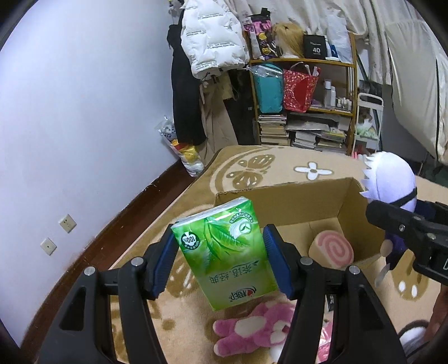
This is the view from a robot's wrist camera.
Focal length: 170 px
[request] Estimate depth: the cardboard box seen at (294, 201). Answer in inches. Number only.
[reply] 10.7
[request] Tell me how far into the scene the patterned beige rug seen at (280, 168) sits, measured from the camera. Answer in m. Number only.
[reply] 0.475
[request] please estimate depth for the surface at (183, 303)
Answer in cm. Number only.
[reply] 23.3
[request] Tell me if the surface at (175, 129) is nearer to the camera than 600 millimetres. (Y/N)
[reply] N
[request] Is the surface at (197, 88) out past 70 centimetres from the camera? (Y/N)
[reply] Y
